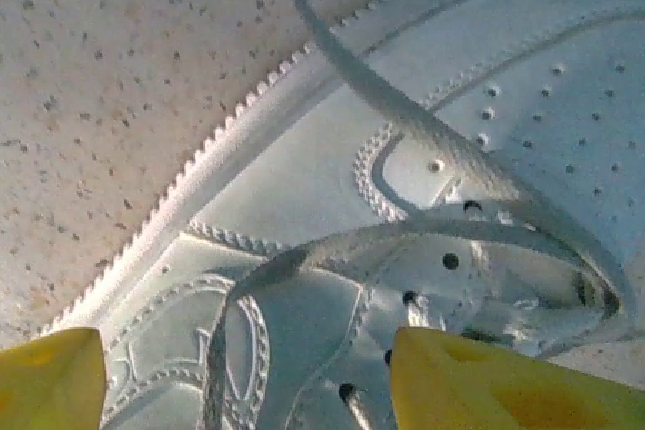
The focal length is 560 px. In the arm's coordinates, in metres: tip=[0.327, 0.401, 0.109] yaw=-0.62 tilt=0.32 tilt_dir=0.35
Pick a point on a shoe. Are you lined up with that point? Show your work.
Shoe: pixel (325, 226)
Where the gripper would land: (214, 256)
Error right in the image ≈ 0.026 m
Error up in the image ≈ 0.006 m
Image right, in the arm's axes = (cos(yaw), sin(yaw)) = (cos(-0.62), sin(-0.62)) = (0.814, -0.581)
Image up, in the arm's axes = (-sin(yaw), cos(yaw)) = (0.581, 0.814)
Move = error right · image right + error up · image up = 0.026 · (0.814, -0.581) + 0.006 · (0.581, 0.814) = (0.025, -0.010) m
Target = tip + move = (0.327, 0.401) + (0.025, -0.010) = (0.352, 0.391) m
Length of the move = √(0.025² + (-0.010)²) = 0.027 m
Lined up (within 0.02 m)? 0.027 ≥ 0.02, so no
